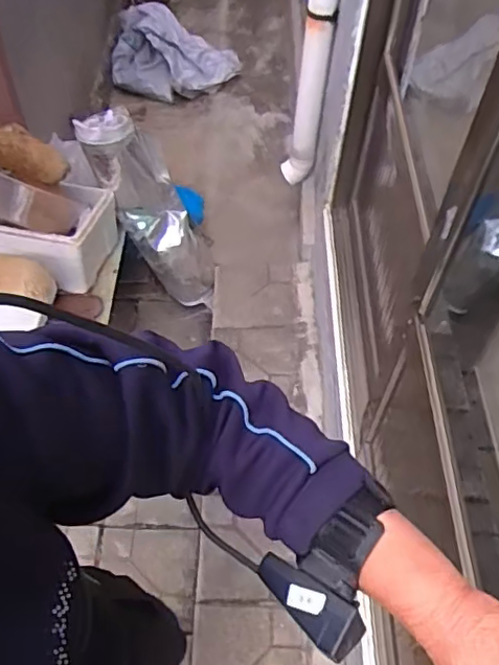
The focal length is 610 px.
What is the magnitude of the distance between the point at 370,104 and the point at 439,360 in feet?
2.183

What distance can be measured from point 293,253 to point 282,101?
0.814m

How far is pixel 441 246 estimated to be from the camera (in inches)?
31.10

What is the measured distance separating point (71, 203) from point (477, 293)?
1167 mm

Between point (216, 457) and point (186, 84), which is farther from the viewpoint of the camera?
point (186, 84)

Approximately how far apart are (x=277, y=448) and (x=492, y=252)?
1.528m

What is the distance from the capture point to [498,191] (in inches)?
64.29

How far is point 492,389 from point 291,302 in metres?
0.592

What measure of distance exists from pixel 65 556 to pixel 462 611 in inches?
8.27

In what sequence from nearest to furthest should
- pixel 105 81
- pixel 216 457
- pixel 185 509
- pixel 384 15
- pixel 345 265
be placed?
pixel 216 457
pixel 384 15
pixel 185 509
pixel 345 265
pixel 105 81

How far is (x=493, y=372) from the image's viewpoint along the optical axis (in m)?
1.638

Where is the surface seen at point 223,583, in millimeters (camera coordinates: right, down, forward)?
(-55, 525, 1244)

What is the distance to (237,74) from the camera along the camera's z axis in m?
2.709

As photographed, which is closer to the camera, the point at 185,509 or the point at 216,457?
the point at 216,457

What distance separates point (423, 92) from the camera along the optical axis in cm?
249.8

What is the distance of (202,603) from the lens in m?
1.233

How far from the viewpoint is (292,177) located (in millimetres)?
1996

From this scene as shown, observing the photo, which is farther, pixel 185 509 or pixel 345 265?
pixel 345 265

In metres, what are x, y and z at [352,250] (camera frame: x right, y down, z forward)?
(0.272, -0.217, 1.629)

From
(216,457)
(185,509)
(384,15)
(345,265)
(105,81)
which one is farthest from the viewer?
(105,81)

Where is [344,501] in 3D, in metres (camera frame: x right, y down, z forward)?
(0.057, 0.101, 0.359)

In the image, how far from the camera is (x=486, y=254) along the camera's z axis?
1.729 meters

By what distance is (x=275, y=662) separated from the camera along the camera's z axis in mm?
1158
